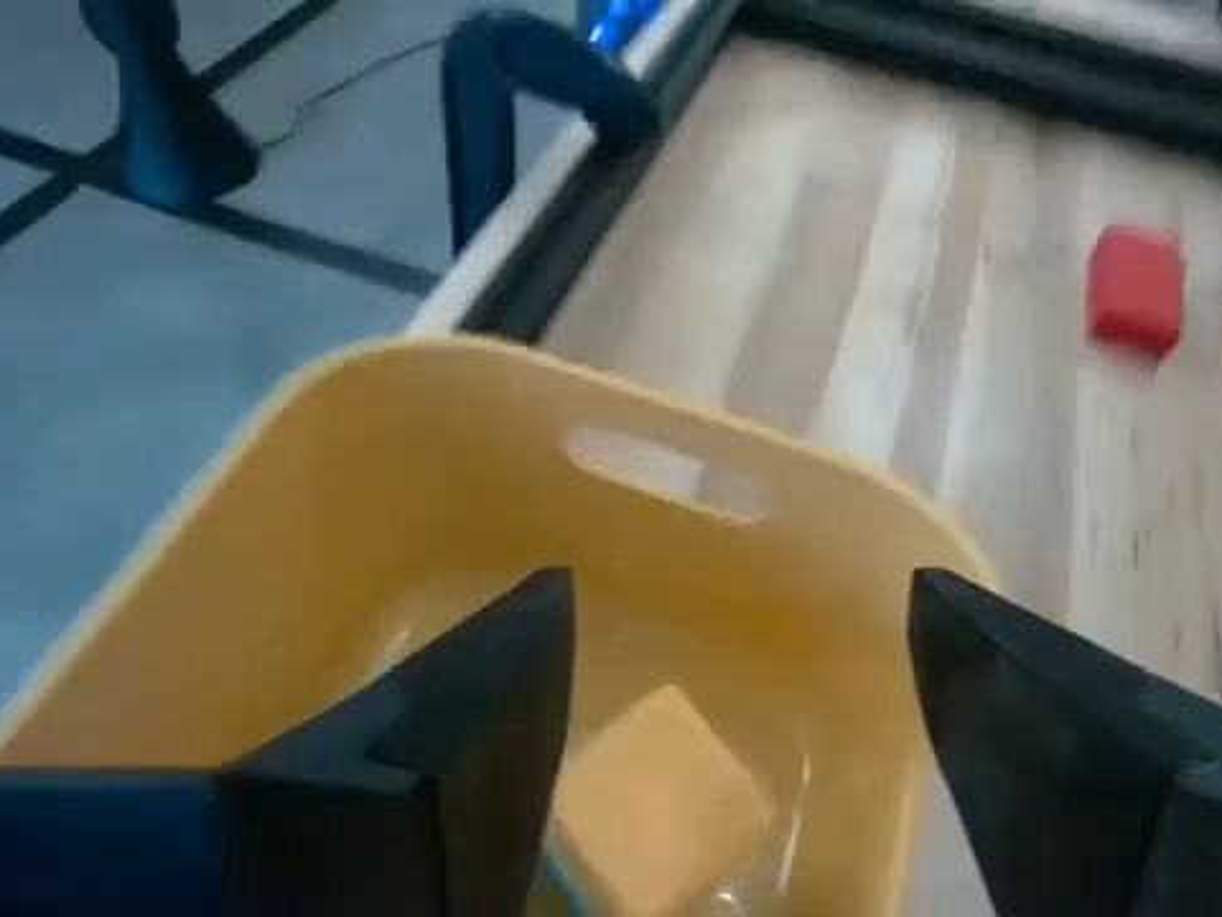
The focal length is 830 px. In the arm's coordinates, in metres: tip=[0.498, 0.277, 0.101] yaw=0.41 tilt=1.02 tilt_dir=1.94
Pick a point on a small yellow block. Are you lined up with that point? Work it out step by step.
Small yellow block: at (660, 798)
Going straight down, the gripper lands at: (707, 770)
Error right in the image: about -0.009 m
Error up in the image: about -0.006 m
Image right, in the arm's axes = (cos(yaw), sin(yaw)) = (cos(0.41), sin(0.41)) = (0.917, 0.399)
Image up, in the arm's axes = (-sin(yaw), cos(yaw)) = (-0.399, 0.917)
Move = error right * image right + error up * image up = -0.009 * (0.917, 0.399) + (-0.006) * (-0.399, 0.917) = (-0.006, -0.009) m
Target = tip + move = (0.498, 0.277) + (-0.006, -0.009) = (0.492, 0.268) m
Distance to move = sqrt((-0.006)^2 + (-0.009)^2) = 0.011 m
Lined up (within 0.02 m)? 0.011 < 0.02, so yes
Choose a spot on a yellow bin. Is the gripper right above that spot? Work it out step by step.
Yellow bin: at (406, 485)
Going straight down, the gripper lands at: (707, 770)
Error right in the image: about -0.068 m
Error up in the image: about 0.060 m
Image right, in the arm's axes = (cos(yaw), sin(yaw)) = (cos(0.41), sin(0.41)) = (0.917, 0.399)
Image up, in the arm's axes = (-sin(yaw), cos(yaw)) = (-0.399, 0.917)
Move = error right * image right + error up * image up = -0.068 * (0.917, 0.399) + 0.060 * (-0.399, 0.917) = (-0.086, 0.028) m
Target = tip + move = (0.498, 0.277) + (-0.086, 0.028) = (0.412, 0.305) m
Distance to move = sqrt((-0.086)^2 + 0.028^2) = 0.090 m
Lined up (within 0.02 m)? 0.090 >= 0.02, so no
